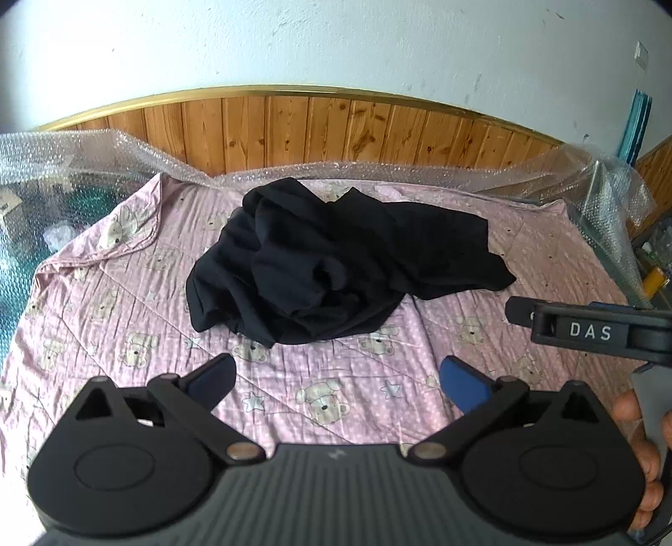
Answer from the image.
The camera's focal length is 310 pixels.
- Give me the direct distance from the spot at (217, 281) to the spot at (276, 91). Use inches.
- around 16.1 in
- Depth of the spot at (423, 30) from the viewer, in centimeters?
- around 48.2 cm
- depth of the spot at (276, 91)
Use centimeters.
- around 54.4 cm
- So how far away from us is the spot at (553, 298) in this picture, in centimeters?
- around 52.6 cm
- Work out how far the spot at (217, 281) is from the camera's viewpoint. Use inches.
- around 15.0 in
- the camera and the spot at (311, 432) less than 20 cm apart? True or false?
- false
